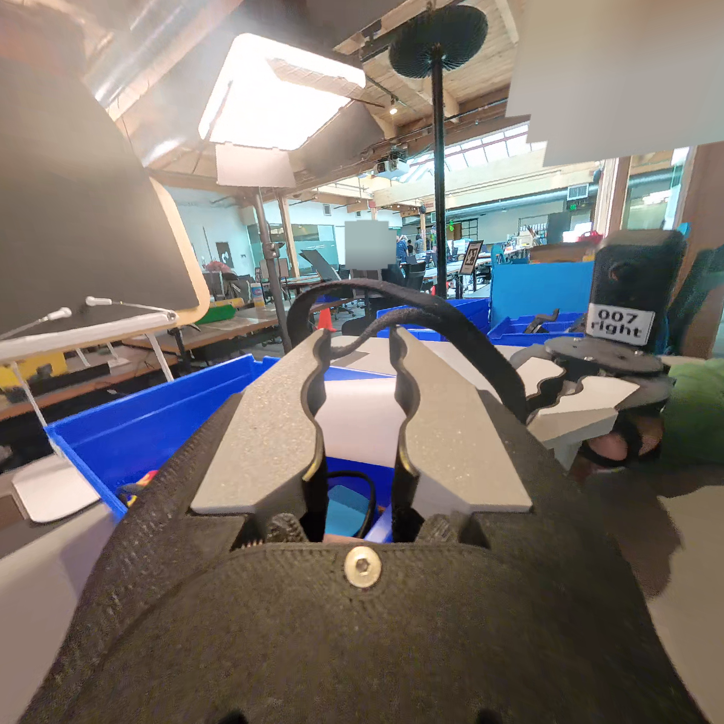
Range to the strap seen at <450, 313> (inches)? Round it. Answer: 5 inches
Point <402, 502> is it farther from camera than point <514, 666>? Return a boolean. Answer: True
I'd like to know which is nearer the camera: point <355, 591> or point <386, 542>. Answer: Point <355, 591>
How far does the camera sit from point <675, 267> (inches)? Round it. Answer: 7 inches
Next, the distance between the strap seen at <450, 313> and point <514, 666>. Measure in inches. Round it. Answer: 4 inches
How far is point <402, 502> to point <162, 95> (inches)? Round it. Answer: 183 inches
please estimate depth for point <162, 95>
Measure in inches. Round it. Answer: 124 inches
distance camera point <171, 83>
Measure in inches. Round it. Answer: 119 inches
